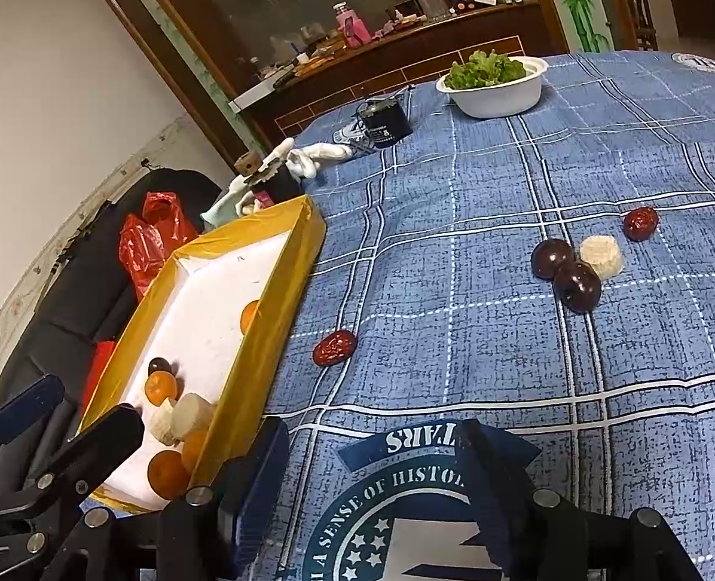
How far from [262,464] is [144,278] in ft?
3.260

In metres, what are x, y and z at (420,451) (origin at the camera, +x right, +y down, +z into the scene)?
(0.032, 0.081, 0.170)

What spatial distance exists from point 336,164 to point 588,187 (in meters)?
0.327

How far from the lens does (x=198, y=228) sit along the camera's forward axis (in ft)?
4.152

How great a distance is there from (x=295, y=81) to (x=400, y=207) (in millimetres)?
1124

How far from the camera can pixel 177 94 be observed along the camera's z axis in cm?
137.1

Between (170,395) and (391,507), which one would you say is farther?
(170,395)

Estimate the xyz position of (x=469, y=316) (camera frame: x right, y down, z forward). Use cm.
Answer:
(6.8, 1.5, 21.5)

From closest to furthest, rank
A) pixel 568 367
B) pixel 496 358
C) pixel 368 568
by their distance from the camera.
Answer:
pixel 368 568
pixel 568 367
pixel 496 358

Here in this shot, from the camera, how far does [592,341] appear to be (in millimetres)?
165

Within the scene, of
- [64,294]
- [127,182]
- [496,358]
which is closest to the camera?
[496,358]

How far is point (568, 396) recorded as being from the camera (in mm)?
153

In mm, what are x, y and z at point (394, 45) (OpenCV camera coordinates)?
(109, -799, 991)

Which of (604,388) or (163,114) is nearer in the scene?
(604,388)

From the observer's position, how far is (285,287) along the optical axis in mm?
292

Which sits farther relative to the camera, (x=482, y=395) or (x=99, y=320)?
(x=99, y=320)

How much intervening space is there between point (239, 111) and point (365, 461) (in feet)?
4.883

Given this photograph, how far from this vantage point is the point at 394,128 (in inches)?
17.87

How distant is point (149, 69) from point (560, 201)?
6.658 ft

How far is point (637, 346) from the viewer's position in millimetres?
147

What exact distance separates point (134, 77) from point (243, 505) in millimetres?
2039

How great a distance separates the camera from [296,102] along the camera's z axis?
49.43 inches

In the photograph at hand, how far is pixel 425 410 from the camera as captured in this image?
186 millimetres
